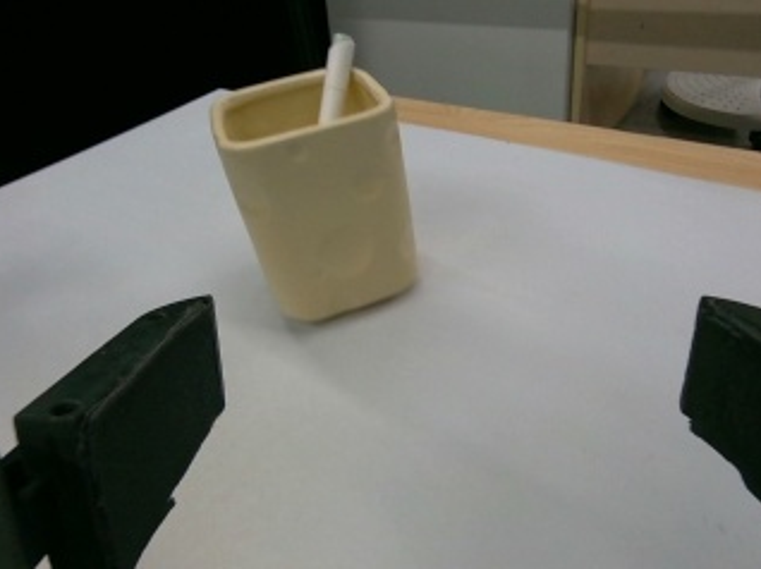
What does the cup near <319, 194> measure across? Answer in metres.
0.079

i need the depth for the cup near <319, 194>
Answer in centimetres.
23.4

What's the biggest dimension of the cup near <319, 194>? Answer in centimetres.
13.0

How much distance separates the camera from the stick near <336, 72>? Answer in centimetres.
26.2

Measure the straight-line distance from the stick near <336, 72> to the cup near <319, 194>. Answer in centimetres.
7.2

